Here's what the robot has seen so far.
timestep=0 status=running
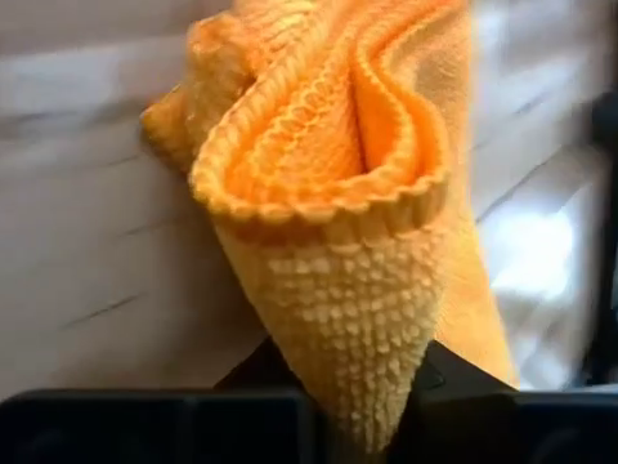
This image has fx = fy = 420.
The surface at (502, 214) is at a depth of 0.215 m.
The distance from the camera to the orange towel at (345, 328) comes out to 0.062 m.
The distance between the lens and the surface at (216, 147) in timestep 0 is 0.070 m.
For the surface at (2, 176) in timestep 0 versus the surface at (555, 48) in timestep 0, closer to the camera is the surface at (2, 176) in timestep 0.
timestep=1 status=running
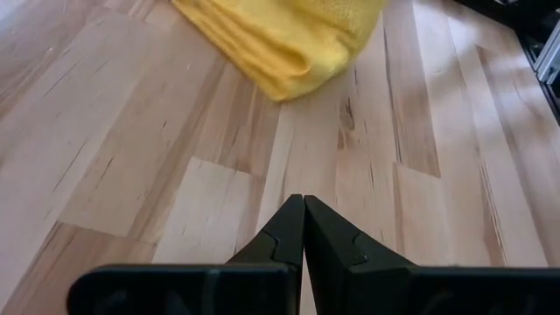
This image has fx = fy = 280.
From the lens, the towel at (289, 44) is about 0.198 m away.
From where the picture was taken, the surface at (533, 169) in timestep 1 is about 0.262 m away.
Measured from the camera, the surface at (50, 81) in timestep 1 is 0.153 m away.
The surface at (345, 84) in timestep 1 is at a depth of 0.231 m.
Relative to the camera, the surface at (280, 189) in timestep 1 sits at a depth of 0.168 m.
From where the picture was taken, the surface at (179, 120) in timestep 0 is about 0.084 m away.
